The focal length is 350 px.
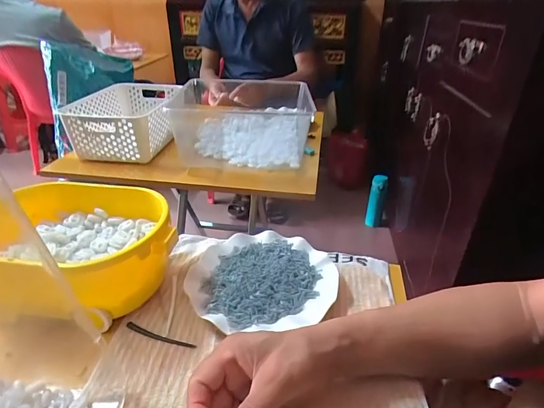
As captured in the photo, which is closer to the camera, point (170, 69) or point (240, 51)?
point (240, 51)

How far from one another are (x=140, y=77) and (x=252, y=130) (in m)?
1.341

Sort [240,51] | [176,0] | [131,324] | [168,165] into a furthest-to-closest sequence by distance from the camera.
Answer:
[176,0] > [240,51] > [168,165] > [131,324]

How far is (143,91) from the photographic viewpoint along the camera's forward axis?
3.176ft

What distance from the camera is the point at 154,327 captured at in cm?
40.3

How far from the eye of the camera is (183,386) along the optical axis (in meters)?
0.342

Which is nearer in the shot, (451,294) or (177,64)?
(451,294)

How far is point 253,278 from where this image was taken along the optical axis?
44.6cm

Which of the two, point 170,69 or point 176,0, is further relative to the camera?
point 170,69

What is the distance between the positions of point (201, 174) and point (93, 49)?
3.988ft

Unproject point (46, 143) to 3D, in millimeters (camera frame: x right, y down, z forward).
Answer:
(-1244, -336, 1944)

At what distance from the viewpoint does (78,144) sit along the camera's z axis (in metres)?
0.791

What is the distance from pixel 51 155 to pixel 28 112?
293mm

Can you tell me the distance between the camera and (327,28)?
1718mm

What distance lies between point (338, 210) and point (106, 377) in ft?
5.311

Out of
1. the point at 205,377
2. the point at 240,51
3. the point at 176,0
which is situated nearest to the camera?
the point at 205,377

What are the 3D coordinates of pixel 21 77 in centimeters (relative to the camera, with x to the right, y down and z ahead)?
(-106.8, -54.0, 150.0)

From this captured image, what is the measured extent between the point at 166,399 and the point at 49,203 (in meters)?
0.316

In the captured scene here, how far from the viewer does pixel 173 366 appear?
361 millimetres

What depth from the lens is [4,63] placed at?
1.480 metres

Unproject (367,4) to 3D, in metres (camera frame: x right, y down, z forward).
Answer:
(0.518, -1.083, 1.896)

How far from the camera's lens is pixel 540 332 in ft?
1.088

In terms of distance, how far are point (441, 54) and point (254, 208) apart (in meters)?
0.867
